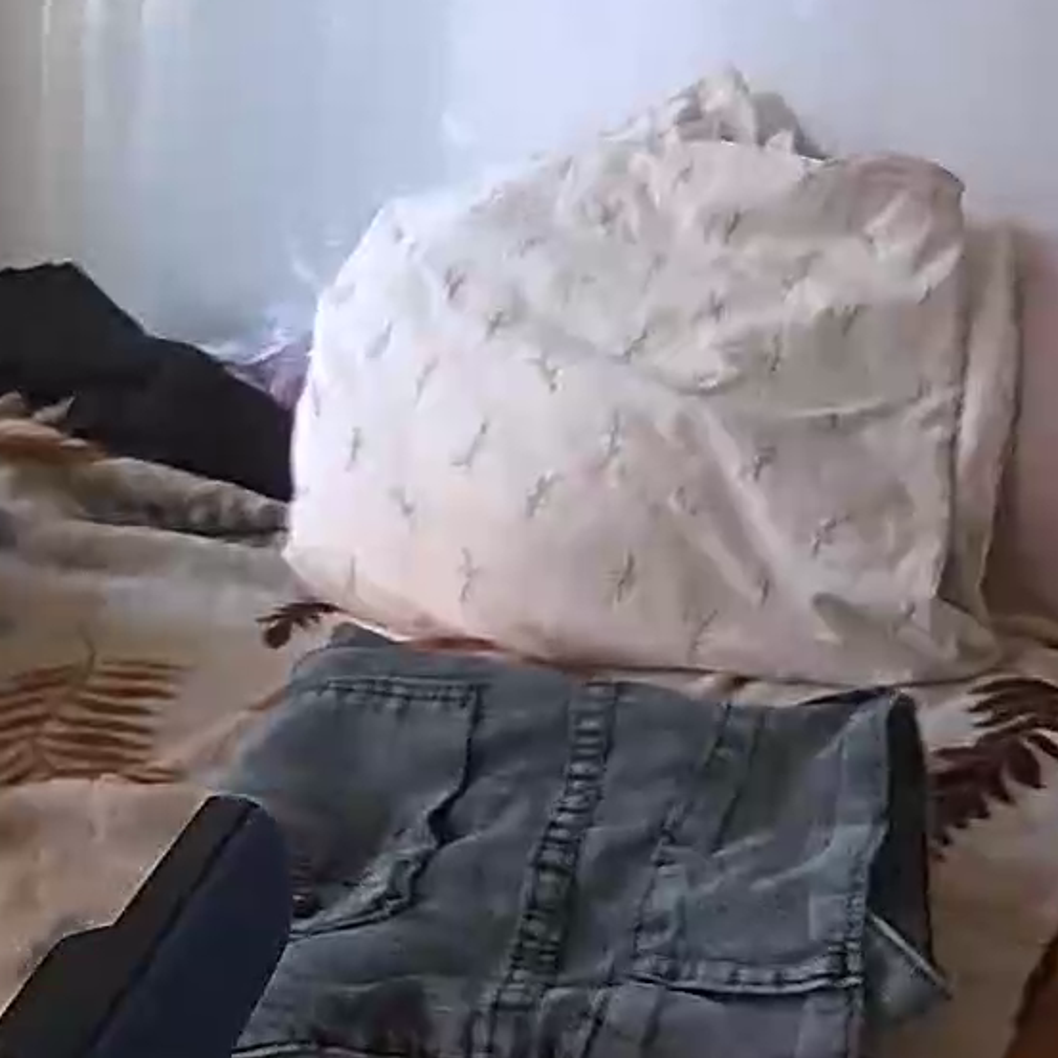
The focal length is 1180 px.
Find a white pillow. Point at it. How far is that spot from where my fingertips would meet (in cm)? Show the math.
Where the fingertips would meet: at (705, 812), depth ≈ 12.9 cm
White pillow: at (668, 396), depth ≈ 59.4 cm
Forward = object depth - fingertip depth = 59.4 - 12.9 = 46.5 cm
Right of the fingertips ≈ -1.5 cm
Down from the fingertips ≈ -8.3 cm
Straight-line distance = √(forward² + right² + down²) = √(46.5² + (-1.5)² + (-8.3)²) = 47.3 cm
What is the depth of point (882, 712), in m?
0.402
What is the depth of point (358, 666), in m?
0.416
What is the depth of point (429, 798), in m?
0.378
